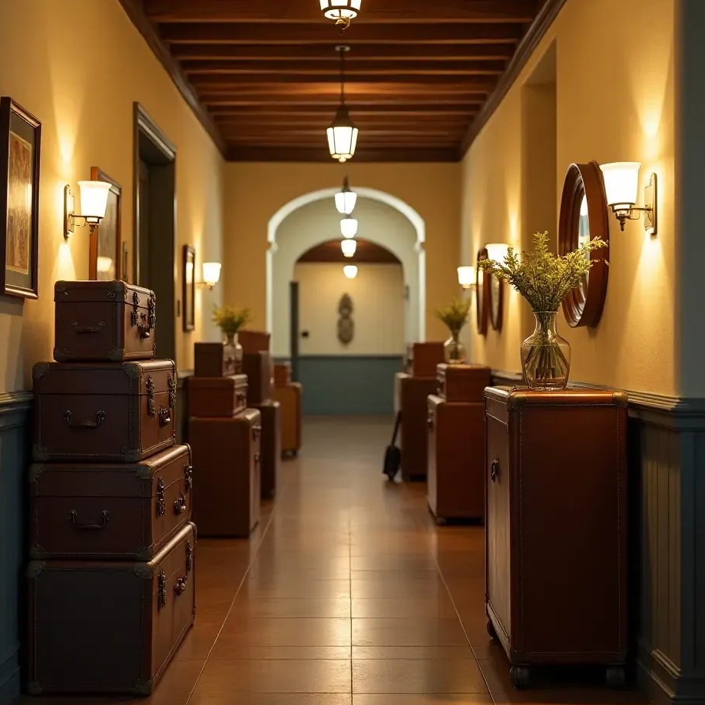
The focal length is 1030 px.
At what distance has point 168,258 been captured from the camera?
8.03m

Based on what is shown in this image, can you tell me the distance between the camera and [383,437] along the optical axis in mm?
15164

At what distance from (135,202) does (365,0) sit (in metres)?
2.05

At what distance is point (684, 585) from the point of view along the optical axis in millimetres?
3624

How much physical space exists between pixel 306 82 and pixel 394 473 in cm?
380

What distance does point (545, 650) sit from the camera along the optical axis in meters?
4.00

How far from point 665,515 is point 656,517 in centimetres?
11

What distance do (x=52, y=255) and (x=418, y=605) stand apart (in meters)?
2.46

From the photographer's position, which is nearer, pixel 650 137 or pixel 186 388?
pixel 650 137

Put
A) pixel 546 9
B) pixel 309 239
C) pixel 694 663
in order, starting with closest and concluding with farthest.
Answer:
pixel 694 663 → pixel 546 9 → pixel 309 239

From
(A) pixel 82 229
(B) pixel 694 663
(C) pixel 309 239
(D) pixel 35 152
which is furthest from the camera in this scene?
(C) pixel 309 239

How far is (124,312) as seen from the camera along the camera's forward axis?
408 cm

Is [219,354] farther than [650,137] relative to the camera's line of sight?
Yes

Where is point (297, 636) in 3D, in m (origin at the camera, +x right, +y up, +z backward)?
(-0.25, -1.28, -4.64)

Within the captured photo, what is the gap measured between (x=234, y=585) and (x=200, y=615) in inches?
26.2

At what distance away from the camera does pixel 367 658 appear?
4309 mm

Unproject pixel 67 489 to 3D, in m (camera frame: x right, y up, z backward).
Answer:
(-1.09, -0.52, -3.94)

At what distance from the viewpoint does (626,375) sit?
4.46 meters

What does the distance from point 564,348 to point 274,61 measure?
4.93 metres

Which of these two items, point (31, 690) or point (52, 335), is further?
point (52, 335)

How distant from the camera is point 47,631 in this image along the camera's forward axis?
3.87 meters

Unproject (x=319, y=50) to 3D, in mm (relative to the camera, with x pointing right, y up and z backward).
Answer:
(-259, 2344, -8043)

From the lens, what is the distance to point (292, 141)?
12.0m
